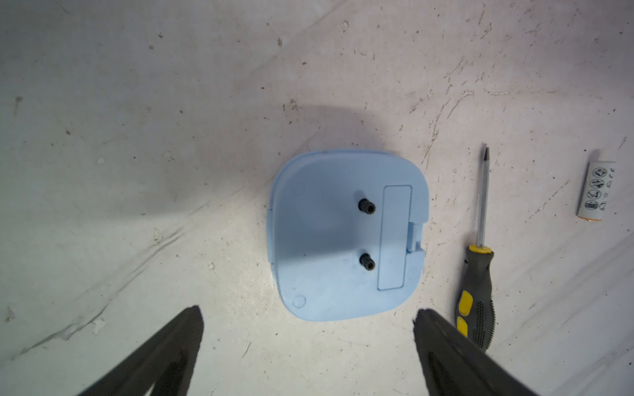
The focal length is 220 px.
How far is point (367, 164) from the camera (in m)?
0.11
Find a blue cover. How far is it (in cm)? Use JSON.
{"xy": [320, 233], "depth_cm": 11.6}
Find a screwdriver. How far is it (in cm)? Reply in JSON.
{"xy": [474, 308], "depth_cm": 17.6}
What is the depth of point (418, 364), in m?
0.20
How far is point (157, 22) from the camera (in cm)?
11.7
